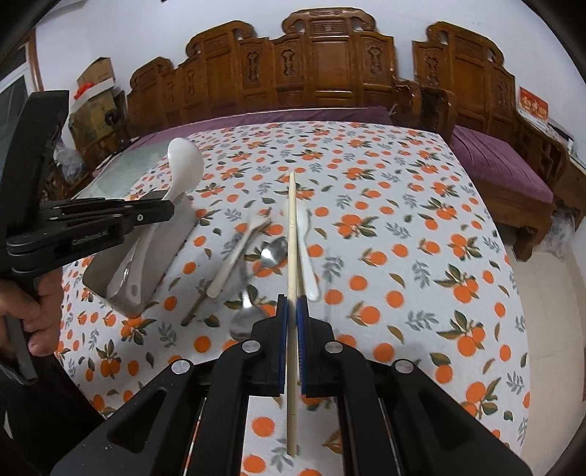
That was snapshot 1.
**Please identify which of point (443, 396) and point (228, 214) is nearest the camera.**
point (443, 396)

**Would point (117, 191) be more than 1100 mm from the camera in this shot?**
nope

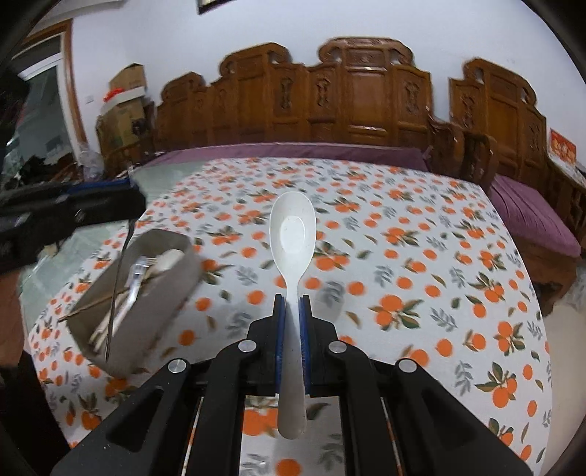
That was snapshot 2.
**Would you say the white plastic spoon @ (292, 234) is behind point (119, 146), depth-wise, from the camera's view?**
nope

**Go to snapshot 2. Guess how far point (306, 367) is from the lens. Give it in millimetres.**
72 mm

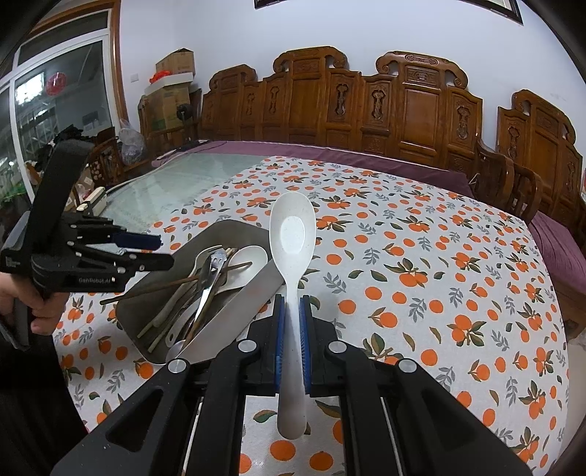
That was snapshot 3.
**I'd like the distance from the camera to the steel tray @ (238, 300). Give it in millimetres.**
212 mm

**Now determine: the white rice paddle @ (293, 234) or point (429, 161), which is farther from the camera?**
point (429, 161)

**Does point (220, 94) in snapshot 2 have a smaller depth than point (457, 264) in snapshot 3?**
nope

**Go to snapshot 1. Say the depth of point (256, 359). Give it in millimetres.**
75 mm

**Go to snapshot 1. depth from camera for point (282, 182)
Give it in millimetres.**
390 mm

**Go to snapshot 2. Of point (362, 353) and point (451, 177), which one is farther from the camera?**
point (451, 177)

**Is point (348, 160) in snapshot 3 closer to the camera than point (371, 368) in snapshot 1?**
nope

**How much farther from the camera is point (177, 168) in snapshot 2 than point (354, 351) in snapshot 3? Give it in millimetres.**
644 mm

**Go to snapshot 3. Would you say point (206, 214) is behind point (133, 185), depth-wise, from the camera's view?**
nope

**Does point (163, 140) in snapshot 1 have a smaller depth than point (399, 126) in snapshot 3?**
nope

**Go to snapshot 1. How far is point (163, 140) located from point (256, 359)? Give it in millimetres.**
1530 mm

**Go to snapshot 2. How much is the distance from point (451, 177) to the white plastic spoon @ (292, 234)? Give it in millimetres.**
626 mm

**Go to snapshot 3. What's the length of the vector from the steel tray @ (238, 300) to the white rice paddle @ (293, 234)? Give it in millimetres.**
100 mm

